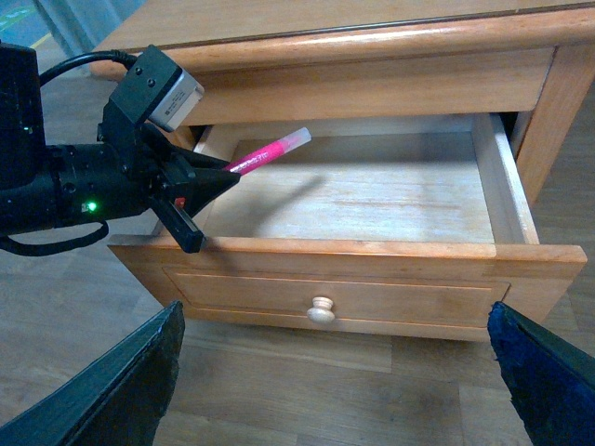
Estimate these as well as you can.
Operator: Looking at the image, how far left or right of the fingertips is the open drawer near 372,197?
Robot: right 8.0 centimetres
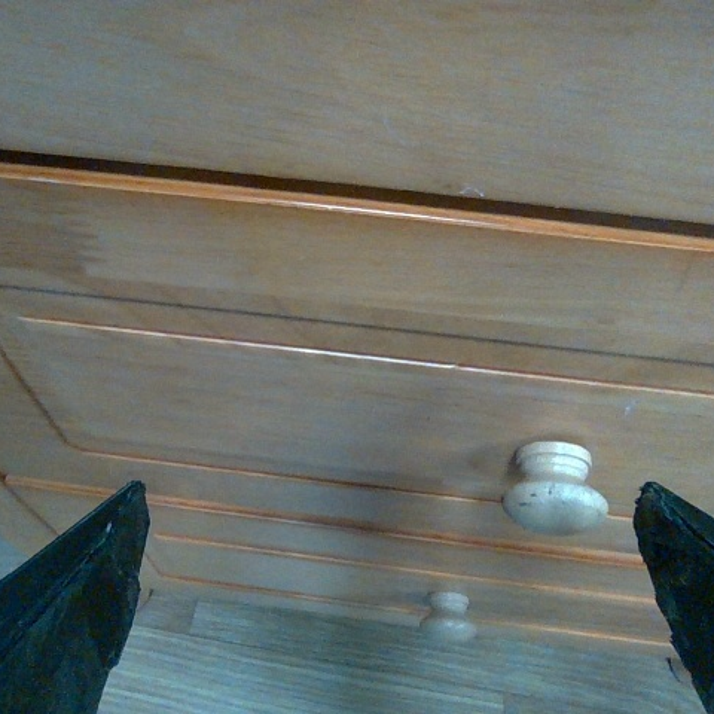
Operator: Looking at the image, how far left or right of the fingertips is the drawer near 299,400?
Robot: left 1.6 centimetres
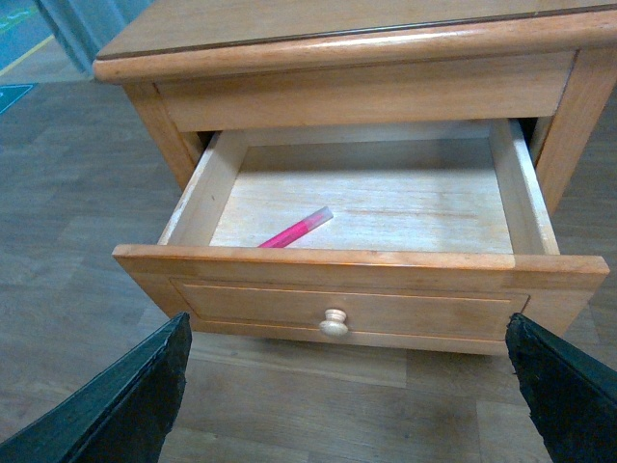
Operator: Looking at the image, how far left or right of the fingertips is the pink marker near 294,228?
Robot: left 2.5 centimetres
